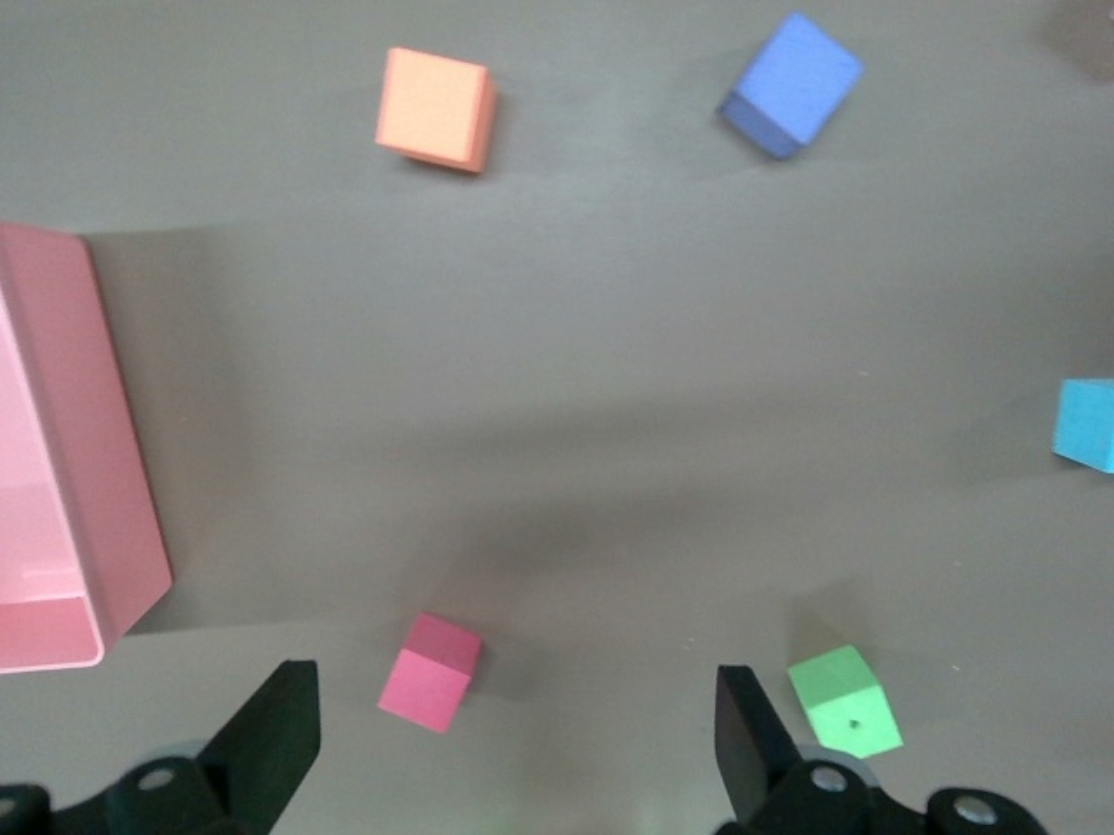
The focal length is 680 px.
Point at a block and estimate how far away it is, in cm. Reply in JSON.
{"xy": [803, 73], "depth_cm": 42.5}
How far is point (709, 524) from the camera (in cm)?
55.7
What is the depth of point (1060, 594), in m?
0.566
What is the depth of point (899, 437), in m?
0.538
